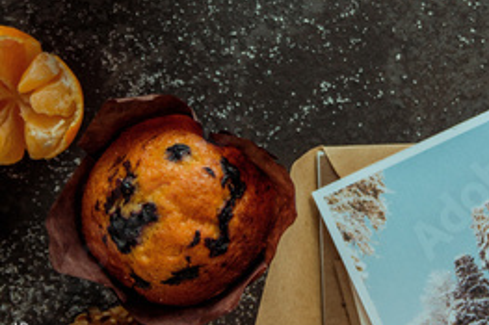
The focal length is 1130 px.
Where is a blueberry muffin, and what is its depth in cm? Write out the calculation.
Location: (175, 212)
Opposite edges: (90, 175), (263, 249)
Size in the image = √((263 − 90)² + (249 − 175)²) = 188 px
Physical size ≈ 7.0 cm
Depth = focal length × physical size ÷ size in the image = 1130 × 7.0 ÷ 188 = 42.1 cm
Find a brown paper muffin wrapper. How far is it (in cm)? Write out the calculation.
Location: (90, 268)
Opposite edges: (69, 179), (268, 264)
Size in the image = √((268 − 69)² + (264 − 179)²) = 216 px
Physical size ≈ 8.4 cm
Depth = focal length × physical size ÷ size in the image = 1130 × 8.4 ÷ 216 = 43.9 cm
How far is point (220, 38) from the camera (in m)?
0.508
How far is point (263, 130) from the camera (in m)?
0.507
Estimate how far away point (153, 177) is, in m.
0.417
